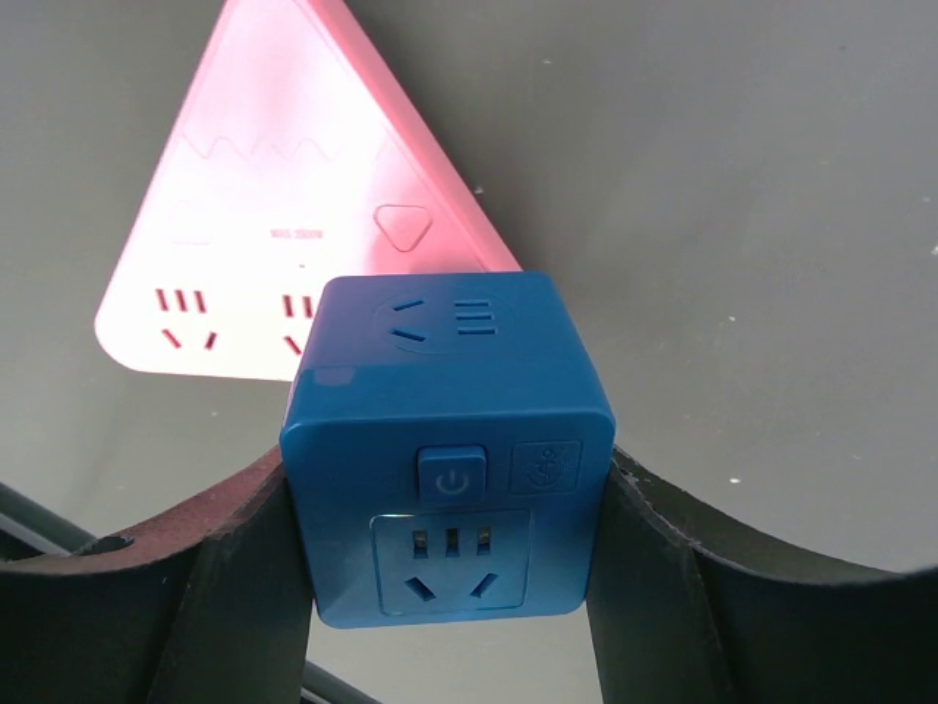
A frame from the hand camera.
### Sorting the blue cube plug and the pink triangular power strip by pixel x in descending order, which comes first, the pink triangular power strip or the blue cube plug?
The blue cube plug

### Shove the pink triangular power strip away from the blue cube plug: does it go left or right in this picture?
Left

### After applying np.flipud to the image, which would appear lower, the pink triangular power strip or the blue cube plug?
The pink triangular power strip

